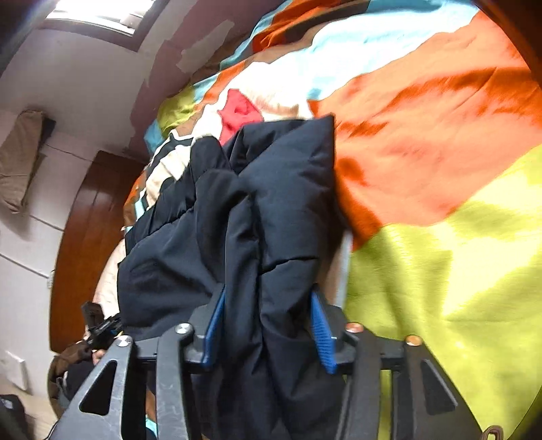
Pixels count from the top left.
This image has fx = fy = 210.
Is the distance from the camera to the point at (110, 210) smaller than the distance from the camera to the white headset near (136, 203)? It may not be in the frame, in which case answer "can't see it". can't see it
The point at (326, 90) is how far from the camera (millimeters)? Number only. 204
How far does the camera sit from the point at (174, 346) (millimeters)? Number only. 64
